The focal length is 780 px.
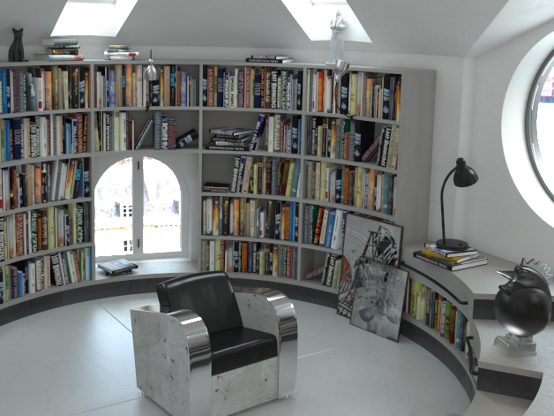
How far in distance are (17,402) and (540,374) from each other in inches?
124

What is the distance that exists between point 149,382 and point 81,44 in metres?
3.06

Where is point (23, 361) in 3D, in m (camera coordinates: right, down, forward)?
(-1.79, 1.08, 5.58)

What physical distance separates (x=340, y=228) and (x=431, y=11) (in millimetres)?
2071

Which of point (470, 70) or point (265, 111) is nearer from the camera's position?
point (470, 70)

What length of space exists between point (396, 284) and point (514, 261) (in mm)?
889

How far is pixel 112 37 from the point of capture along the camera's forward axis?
21.6ft

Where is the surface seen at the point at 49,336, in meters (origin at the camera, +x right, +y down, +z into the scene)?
(-1.73, 0.97, 6.02)

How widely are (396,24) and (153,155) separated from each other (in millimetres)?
2606

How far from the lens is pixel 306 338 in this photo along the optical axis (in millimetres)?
6143

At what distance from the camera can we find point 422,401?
5.22 meters

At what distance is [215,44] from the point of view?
6.89 metres

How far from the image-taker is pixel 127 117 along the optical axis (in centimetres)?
665

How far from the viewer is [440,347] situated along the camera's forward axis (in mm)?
5818

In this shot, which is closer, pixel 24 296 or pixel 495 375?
pixel 495 375

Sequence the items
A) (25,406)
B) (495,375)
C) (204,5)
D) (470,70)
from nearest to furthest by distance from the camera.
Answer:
1. (495,375)
2. (25,406)
3. (470,70)
4. (204,5)

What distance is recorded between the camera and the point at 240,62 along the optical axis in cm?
661

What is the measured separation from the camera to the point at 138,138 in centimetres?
671

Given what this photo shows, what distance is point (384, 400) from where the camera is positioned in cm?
521

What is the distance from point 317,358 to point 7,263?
98.7 inches

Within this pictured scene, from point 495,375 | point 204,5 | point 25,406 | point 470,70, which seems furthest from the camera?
point 204,5

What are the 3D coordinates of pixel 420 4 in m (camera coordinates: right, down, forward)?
(0.99, -1.40, 5.35)

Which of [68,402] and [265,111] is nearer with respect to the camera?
[68,402]
